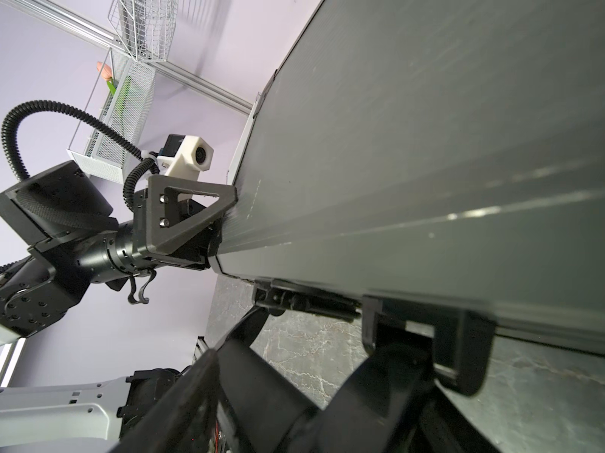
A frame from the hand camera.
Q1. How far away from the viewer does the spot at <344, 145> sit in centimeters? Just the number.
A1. 8.4

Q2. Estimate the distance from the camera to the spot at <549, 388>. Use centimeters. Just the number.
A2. 11.3

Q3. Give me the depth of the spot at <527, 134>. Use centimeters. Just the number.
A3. 4.3

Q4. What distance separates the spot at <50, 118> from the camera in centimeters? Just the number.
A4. 64.4

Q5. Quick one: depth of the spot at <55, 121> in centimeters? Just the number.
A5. 64.9

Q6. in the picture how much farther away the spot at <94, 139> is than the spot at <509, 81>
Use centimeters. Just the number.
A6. 56.6

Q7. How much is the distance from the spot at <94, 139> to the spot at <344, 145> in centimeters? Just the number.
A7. 76.5

